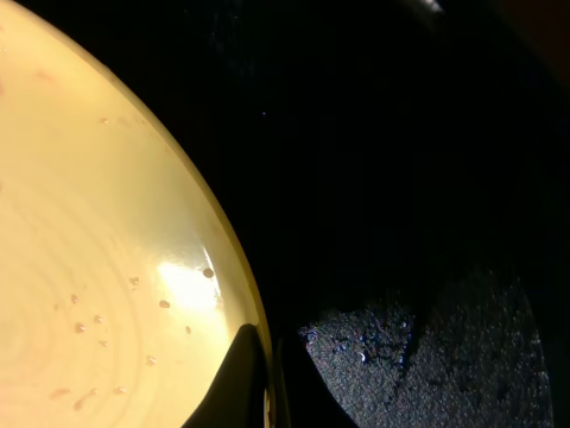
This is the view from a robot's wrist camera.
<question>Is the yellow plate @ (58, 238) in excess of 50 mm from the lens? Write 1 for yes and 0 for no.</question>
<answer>1</answer>
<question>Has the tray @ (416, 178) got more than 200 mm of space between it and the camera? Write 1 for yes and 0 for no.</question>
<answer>0</answer>
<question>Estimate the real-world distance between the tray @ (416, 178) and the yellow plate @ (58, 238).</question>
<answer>91 mm</answer>
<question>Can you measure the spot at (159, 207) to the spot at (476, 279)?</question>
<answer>75 mm</answer>
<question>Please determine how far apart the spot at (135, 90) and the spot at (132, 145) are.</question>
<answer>13 mm</answer>
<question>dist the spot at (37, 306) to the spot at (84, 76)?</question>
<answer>66 mm</answer>
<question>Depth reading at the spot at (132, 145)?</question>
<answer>89 mm</answer>
